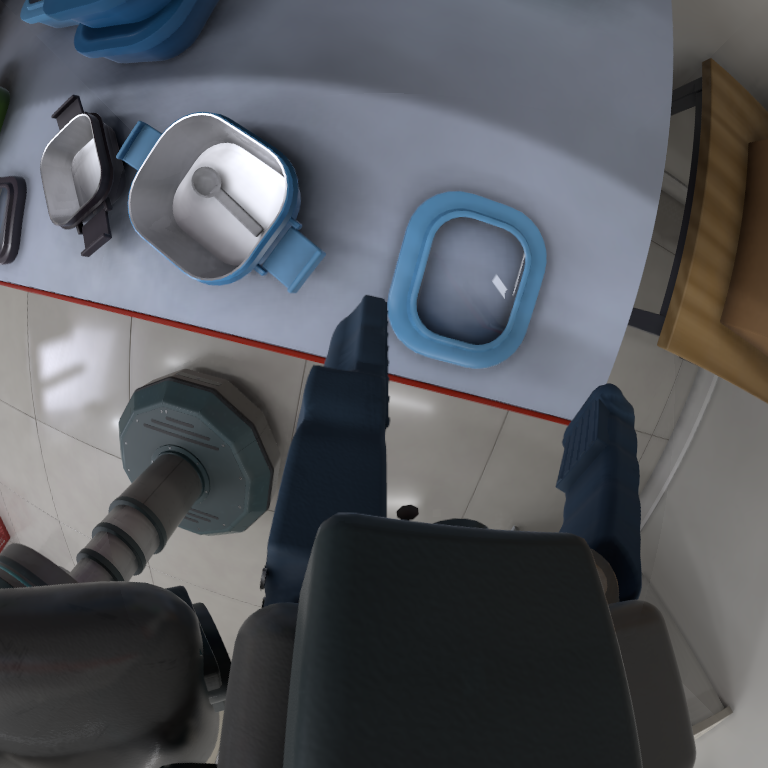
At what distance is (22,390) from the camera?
3.485 ft

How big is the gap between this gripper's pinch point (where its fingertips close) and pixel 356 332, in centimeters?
3.0

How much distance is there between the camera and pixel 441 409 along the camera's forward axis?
1053mm

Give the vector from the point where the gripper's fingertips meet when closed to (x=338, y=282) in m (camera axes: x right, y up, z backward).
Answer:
(-0.024, 0.039, -0.059)

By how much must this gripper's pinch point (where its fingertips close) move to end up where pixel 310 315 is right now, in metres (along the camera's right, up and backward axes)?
(-0.042, 0.021, -0.066)

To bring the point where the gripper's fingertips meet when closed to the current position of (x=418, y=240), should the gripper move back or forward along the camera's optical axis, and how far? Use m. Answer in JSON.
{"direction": "forward", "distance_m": 0.041}

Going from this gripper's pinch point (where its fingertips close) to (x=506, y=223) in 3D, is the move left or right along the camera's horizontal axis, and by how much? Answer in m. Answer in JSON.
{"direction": "right", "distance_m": 0.069}

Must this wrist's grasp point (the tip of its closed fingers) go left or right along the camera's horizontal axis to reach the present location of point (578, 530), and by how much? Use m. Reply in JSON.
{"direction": "right", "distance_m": 0.059}

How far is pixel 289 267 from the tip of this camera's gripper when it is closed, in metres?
0.07

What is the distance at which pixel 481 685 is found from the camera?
21mm

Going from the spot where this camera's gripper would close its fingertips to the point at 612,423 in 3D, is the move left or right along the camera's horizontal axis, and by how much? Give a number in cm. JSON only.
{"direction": "right", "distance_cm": 8.6}

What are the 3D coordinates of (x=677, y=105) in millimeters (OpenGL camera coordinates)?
(499, 474, -357)

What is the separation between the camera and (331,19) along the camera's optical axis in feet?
0.50

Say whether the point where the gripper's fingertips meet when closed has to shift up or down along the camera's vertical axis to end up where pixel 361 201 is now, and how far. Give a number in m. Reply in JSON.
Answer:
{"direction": "up", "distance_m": 0.084}

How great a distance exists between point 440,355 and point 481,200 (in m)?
0.09

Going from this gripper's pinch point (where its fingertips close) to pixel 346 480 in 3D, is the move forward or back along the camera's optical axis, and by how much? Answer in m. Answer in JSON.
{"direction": "back", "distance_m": 0.082}

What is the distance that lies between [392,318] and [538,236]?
0.320 ft

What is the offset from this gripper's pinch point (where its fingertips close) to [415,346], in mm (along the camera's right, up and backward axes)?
(20, 1, -60)

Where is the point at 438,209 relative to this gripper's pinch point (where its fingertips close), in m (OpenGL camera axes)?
(0.032, 0.075, -0.035)

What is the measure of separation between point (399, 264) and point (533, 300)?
80 millimetres
